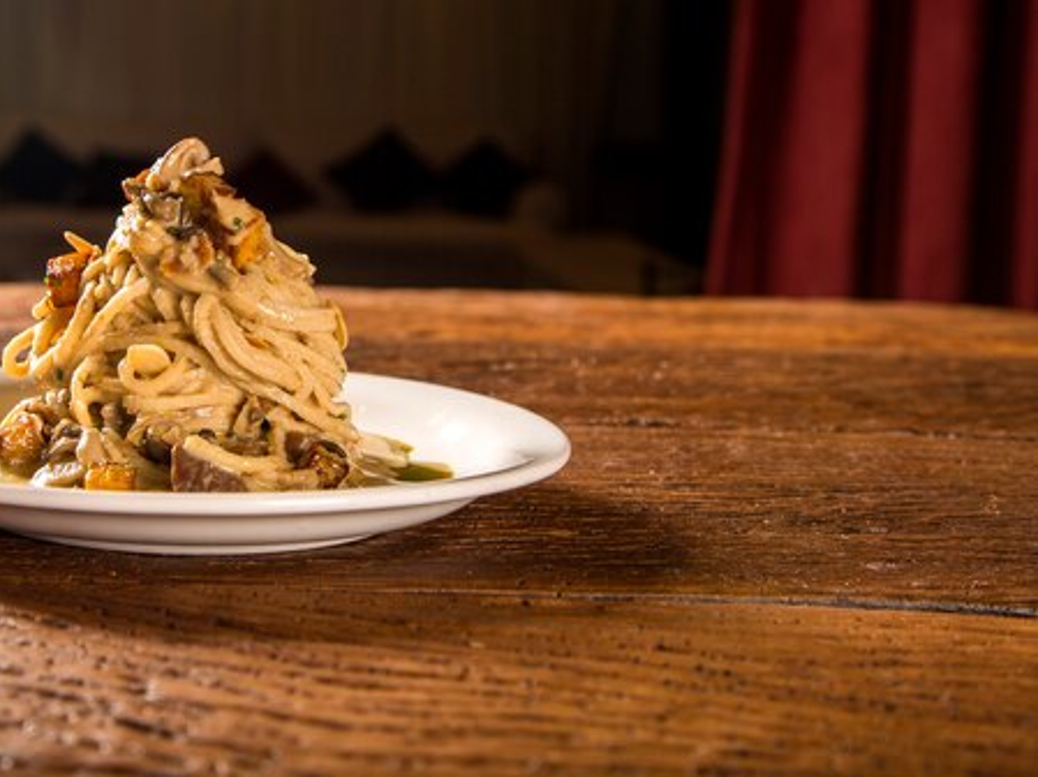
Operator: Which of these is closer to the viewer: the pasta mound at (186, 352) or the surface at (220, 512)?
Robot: surface at (220, 512)
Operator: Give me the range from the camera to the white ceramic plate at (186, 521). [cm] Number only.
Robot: 76.4
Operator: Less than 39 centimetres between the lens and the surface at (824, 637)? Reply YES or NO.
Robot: NO
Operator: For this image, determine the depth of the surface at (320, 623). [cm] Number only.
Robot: 74.3
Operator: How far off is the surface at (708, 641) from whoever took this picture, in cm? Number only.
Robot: 74.0
